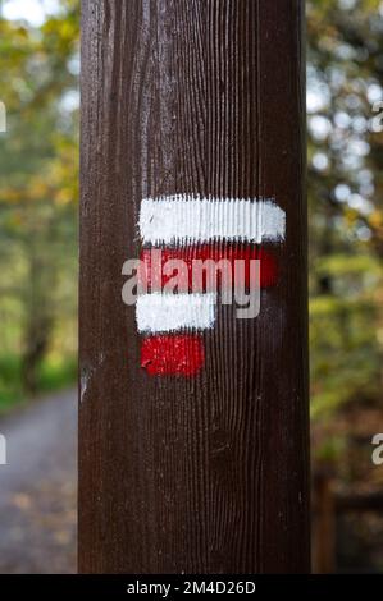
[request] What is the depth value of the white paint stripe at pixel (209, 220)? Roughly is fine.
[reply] 72 centimeters
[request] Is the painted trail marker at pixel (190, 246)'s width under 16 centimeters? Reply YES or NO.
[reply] YES
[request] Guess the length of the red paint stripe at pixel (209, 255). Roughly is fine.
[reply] 9 centimeters
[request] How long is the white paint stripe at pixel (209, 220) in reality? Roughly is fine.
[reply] 10 centimeters
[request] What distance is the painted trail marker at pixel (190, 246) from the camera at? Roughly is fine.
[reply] 72 centimeters
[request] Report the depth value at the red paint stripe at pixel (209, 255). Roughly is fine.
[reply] 72 centimeters
